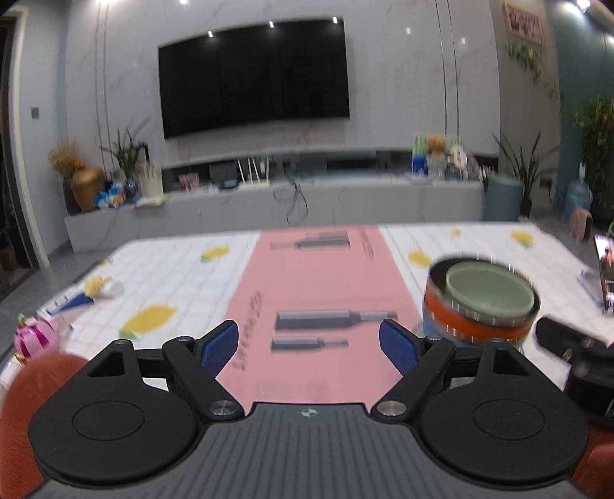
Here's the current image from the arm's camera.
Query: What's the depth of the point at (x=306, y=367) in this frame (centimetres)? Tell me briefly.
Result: The point at (x=306, y=367) sits 33.3 centimetres from the camera.
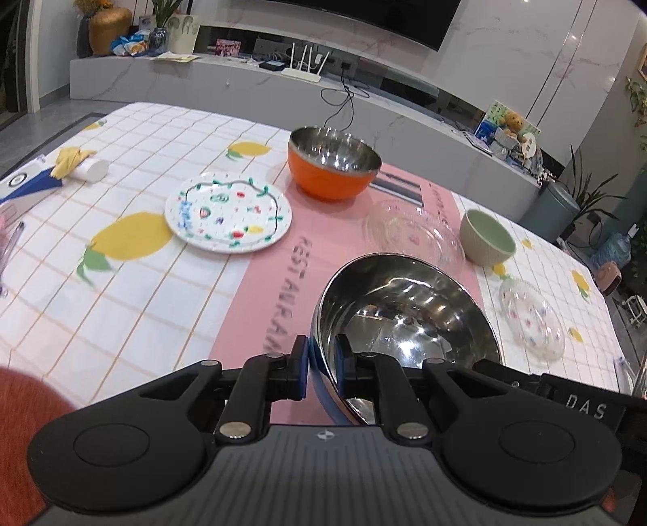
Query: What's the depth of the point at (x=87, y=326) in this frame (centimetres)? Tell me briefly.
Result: The point at (x=87, y=326) sits 20.0 centimetres from the camera.
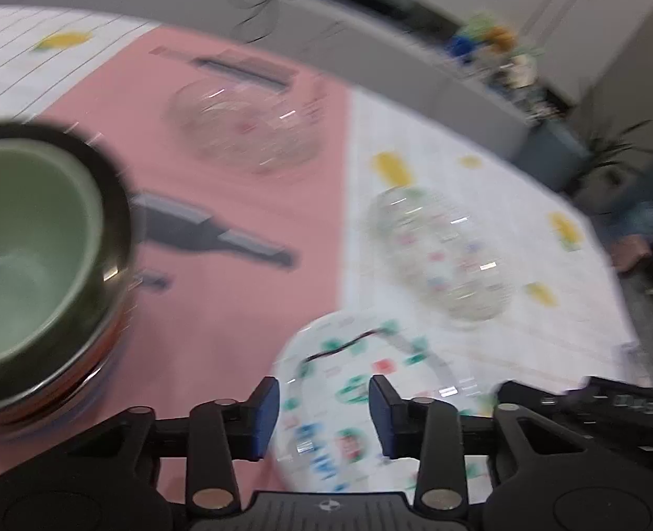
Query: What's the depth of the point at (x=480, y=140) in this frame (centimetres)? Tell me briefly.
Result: The point at (x=480, y=140) sits 160.3 centimetres from the camera.
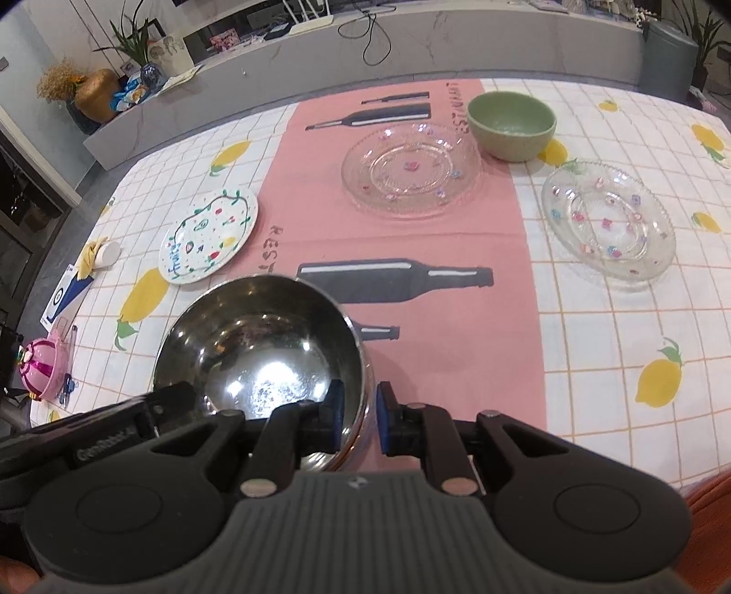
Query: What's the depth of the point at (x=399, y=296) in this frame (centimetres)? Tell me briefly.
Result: The point at (x=399, y=296) sits 28.6 centimetres from the camera.
